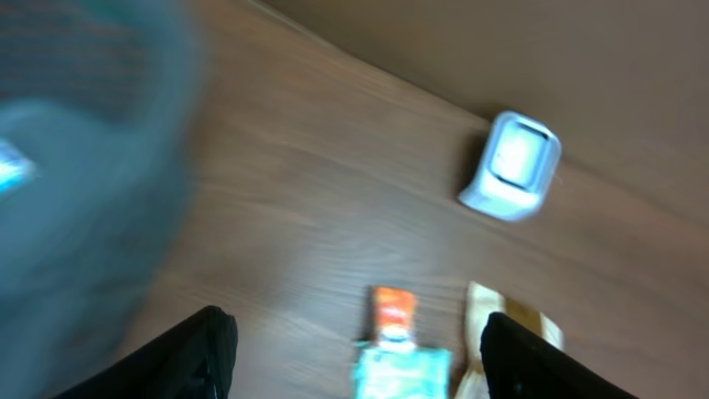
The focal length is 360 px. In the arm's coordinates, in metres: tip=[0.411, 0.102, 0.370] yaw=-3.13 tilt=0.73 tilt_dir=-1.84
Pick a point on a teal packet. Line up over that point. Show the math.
Teal packet: pixel (392, 375)
Where the gripper would land: (281, 294)
Gap right in the image ~ 0.138 m
Gap up in the image ~ -0.094 m
Image right, in the arm's axes = (cos(yaw), sin(yaw)) = (cos(-3.13), sin(-3.13)) = (-1.000, -0.012)
Image up, in the arm's axes = (-sin(yaw), cos(yaw)) = (0.012, -1.000)
Move = gap right * image right + gap up * image up = 0.138 * (-1.000, -0.012) + (-0.094) * (0.012, -1.000) = (-0.139, 0.092) m
Goal = tip + move = (0.411, 0.102) + (-0.139, 0.092) = (0.272, 0.194) m
Length of the move = sqrt((-0.139)**2 + 0.092**2) = 0.167 m
Lined up already (within 0.02 m)? 0.167 >= 0.02, so no
